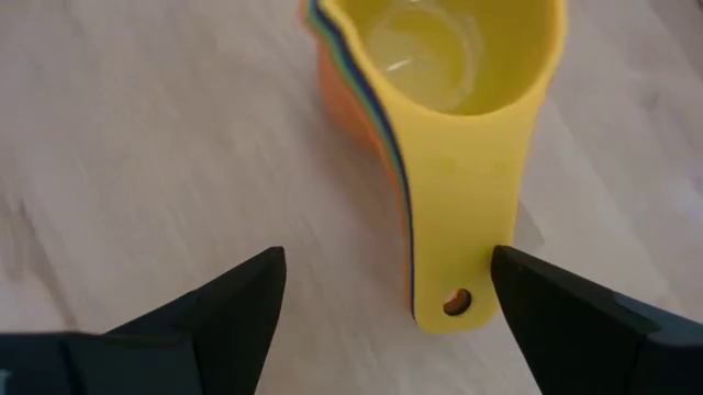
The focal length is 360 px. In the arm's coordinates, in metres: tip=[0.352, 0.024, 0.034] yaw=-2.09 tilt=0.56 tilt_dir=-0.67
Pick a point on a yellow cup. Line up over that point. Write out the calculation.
Yellow cup: pixel (435, 66)
Where the gripper would land: (367, 263)
Offset right in the image ~ 0.021 m
Offset up in the image ~ 0.074 m
Image right, in the arm's axes = (cos(yaw), sin(yaw)) = (cos(-2.09), sin(-2.09)) = (-0.496, -0.868)
Image up, in the arm's axes = (-sin(yaw), cos(yaw)) = (0.868, -0.496)
Move = offset right * image right + offset up * image up = 0.021 * (-0.496, -0.868) + 0.074 * (0.868, -0.496) = (0.054, -0.055) m
Goal = tip + move = (0.352, 0.024) + (0.054, -0.055) = (0.406, -0.031) m
Length of the move = sqrt(0.054**2 + (-0.055)**2) = 0.077 m
Lined up before the move (within 0.02 m)? 0.077 >= 0.02, so no
